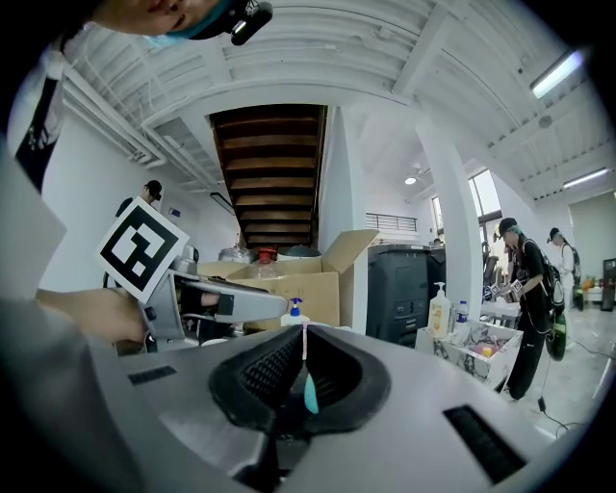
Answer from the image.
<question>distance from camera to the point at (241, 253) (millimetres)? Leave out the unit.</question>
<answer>1631</answer>
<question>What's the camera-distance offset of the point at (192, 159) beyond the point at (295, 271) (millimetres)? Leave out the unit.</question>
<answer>399</answer>
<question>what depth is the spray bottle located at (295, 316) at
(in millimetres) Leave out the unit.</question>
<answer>416</answer>
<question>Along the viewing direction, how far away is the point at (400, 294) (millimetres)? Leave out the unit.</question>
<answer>917</answer>
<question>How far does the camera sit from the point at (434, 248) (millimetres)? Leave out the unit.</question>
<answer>1039</answer>
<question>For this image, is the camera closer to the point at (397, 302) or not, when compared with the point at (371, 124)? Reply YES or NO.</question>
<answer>YES.</answer>
